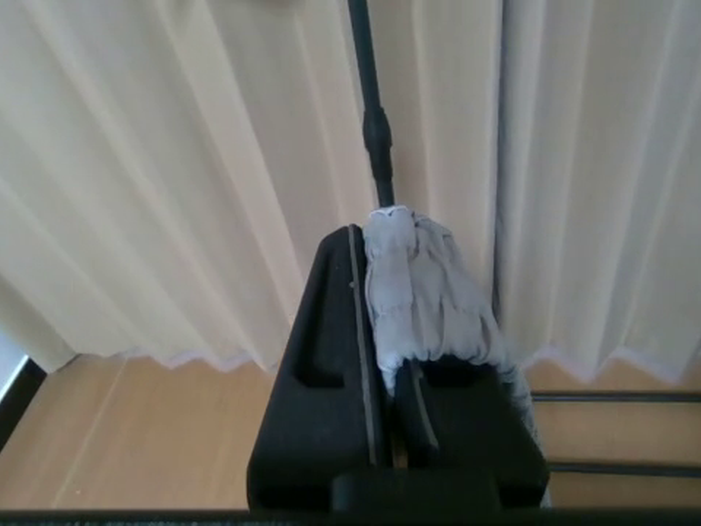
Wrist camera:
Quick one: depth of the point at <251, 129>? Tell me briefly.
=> That's 0.795 meters.
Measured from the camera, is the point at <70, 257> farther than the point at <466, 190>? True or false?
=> true
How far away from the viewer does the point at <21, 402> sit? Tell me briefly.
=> Its depth is about 1.465 meters.
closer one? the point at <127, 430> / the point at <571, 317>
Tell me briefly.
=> It's the point at <571, 317>.
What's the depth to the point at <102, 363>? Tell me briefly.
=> I'd estimate 1.525 meters.
